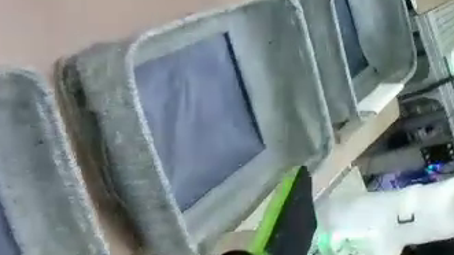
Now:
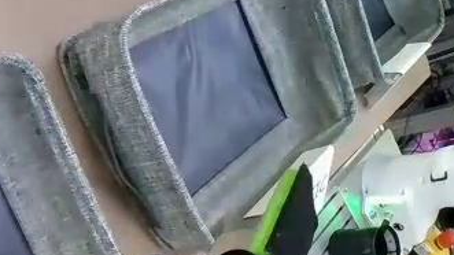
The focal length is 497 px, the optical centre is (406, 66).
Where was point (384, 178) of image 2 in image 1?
[351, 214]
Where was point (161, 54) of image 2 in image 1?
[154, 79]
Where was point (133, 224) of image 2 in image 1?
[121, 241]
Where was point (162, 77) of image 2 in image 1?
[154, 101]
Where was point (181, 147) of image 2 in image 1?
[170, 169]
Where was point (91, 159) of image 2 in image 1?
[82, 175]
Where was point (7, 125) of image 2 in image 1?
[7, 134]
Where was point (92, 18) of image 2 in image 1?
[88, 38]
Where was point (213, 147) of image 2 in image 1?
[195, 172]
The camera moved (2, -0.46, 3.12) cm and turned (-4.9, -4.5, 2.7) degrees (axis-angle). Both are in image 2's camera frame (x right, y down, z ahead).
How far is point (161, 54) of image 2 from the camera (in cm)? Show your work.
Match in image 1: (154, 79)
Lens distortion: too large to triangulate
Estimated depth ≈ 47.2 cm
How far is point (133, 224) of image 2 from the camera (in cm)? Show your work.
Match in image 1: (121, 241)
Lens distortion: too large to triangulate
Estimated depth ≈ 38.4 cm
